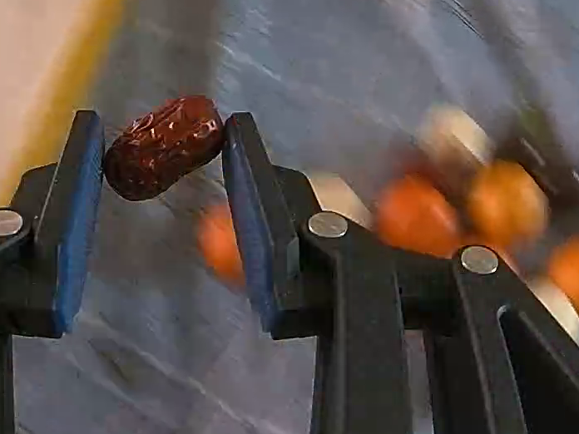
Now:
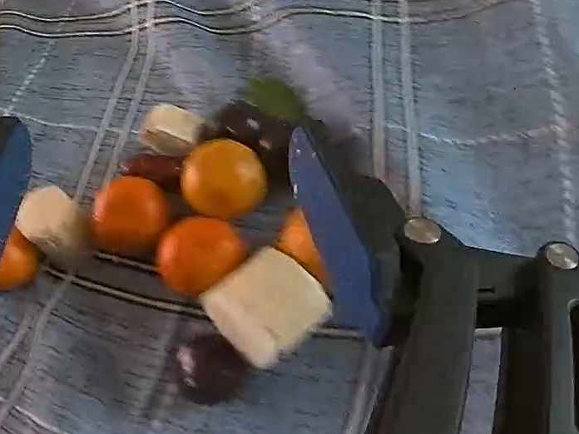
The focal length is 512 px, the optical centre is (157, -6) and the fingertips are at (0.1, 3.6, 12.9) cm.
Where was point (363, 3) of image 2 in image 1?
out of view
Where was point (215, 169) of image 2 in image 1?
[518, 198]
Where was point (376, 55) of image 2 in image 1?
out of view
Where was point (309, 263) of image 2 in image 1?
[576, 301]
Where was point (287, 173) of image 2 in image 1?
[556, 212]
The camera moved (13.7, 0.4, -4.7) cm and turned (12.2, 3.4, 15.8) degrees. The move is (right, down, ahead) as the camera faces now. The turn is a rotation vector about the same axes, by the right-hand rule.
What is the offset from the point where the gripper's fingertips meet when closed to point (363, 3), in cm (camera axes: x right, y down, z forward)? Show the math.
Match in image 1: out of view, so can't triangulate
Estimated depth ≈ 25.6 cm
Right of the camera ≈ 10.9 cm
Down from the camera ≈ 0.5 cm
Offset = (right, down, depth) − fingertips = (10.9, 0.5, 25.6) − (0.1, 3.6, 12.9) = (10.8, -3.1, 12.7) cm
Between the fingers? no
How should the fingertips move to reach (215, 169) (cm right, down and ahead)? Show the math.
Match in image 1: (518, 198)
Lens distortion: too large to triangulate
Estimated depth ≈ 19.8 cm
Right of the camera ≈ 2.4 cm
Down from the camera ≈ 7.1 cm
Offset = (right, down, depth) − fingertips = (2.4, 7.1, 19.8) − (0.1, 3.6, 12.9) = (2.3, 3.5, 6.9) cm
Between the fingers? no
